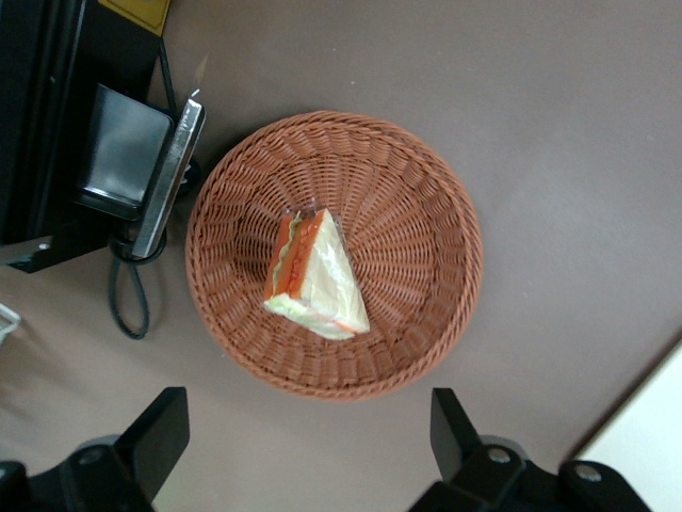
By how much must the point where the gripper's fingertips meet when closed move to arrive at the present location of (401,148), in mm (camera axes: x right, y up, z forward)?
(63, 153, 206)

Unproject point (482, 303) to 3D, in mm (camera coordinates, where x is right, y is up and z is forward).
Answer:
(155, -47, 462)

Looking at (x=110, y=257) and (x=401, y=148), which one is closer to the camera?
(x=401, y=148)

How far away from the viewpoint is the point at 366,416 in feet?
1.671

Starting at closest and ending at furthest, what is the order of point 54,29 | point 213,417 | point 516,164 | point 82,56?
1. point 54,29
2. point 82,56
3. point 516,164
4. point 213,417

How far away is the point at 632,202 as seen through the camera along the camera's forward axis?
424 millimetres

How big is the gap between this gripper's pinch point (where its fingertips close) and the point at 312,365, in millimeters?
306

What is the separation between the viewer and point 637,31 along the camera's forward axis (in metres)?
0.385

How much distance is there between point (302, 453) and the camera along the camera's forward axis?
0.530 m

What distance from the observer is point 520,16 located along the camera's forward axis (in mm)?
388

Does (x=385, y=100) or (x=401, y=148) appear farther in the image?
(x=385, y=100)

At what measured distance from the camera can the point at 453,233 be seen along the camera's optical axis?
403 mm

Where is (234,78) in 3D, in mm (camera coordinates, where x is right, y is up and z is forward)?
(-111, 186, 418)

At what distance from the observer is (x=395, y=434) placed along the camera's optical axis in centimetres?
51.3

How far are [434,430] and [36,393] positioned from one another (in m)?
0.590

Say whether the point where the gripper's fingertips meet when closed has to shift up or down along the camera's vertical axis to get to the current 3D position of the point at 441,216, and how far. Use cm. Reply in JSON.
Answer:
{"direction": "up", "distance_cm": 9.7}

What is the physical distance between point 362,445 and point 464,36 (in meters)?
0.474

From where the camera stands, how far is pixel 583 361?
18.58 inches

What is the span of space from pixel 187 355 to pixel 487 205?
15.39 inches

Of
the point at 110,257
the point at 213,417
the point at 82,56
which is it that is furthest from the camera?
the point at 213,417

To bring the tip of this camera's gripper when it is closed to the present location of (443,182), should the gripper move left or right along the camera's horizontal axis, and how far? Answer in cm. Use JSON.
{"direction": "right", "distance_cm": 10.2}

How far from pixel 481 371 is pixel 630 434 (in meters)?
0.195

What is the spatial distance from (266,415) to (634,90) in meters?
0.535

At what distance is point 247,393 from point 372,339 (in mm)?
175

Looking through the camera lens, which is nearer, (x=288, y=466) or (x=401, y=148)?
(x=401, y=148)

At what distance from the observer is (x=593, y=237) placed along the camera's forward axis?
0.436 meters

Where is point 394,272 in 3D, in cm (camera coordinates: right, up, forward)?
(5.4, -1.1, 43.8)
